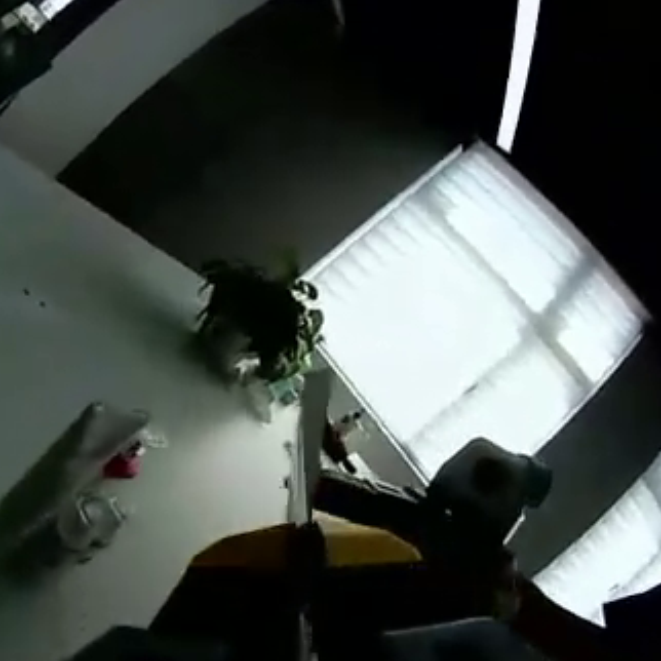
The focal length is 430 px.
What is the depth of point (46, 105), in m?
2.252
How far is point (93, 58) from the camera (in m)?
2.201
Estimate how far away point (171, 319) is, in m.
1.136
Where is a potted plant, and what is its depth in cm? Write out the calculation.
Position in the image: (259, 323)
Opposite edges: (258, 378), (262, 269)
Span in pixels = √((262 − 258)² + (378 − 269)²) = 109 px
Actual span ≈ 30.6 cm
Depth = focal length × actual span ÷ span in pixels = 430 × 30.6 ÷ 109 = 120.7 cm
